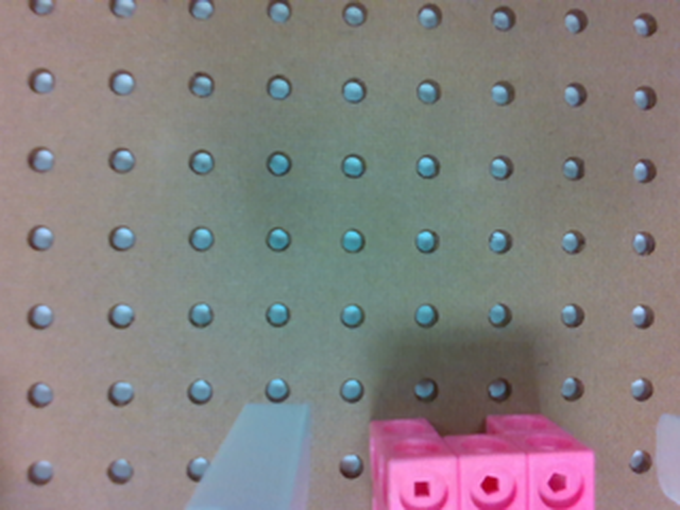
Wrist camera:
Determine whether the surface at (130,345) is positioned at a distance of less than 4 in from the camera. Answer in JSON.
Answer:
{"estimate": false}
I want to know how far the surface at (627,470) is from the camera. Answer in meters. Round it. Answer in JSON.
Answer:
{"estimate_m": 0.23}
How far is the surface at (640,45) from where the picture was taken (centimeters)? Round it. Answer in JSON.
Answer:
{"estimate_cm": 23}
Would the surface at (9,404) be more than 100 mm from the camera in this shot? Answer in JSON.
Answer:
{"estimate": true}
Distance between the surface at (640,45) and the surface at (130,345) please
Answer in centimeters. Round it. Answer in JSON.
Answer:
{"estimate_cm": 20}
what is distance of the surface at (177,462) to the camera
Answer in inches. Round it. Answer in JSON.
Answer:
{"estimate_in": 8}
